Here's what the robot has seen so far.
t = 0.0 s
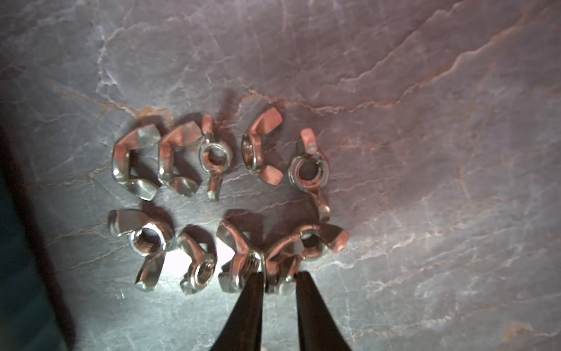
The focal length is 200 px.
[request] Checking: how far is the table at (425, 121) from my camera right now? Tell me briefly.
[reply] Estimated at 9.7 cm.
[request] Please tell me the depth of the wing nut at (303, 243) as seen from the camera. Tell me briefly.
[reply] 10.7 cm or so.
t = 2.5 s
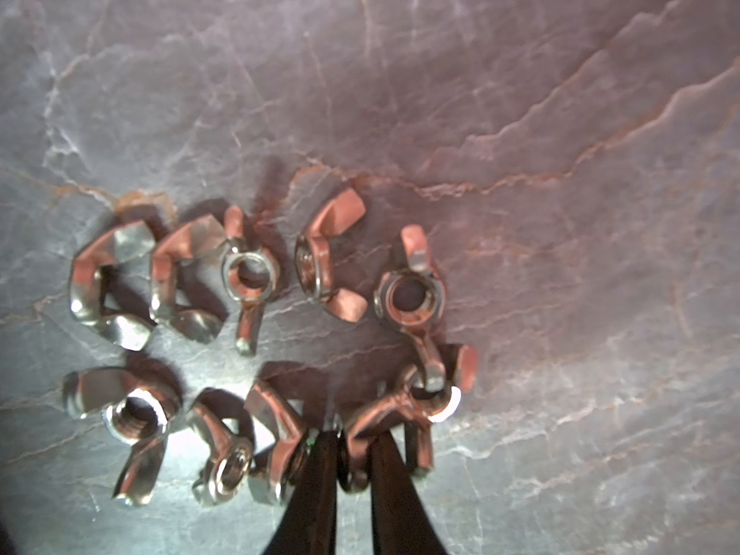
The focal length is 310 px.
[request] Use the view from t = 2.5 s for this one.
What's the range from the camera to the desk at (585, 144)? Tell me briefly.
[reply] About 8.7 cm from the camera.
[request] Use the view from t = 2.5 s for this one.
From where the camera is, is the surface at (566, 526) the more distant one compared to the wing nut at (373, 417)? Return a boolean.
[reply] true
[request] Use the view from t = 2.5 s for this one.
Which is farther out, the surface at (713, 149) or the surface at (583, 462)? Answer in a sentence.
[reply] The surface at (583, 462) is further away.
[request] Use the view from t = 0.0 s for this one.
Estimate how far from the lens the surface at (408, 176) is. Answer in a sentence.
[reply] It's about 10.3 cm away.
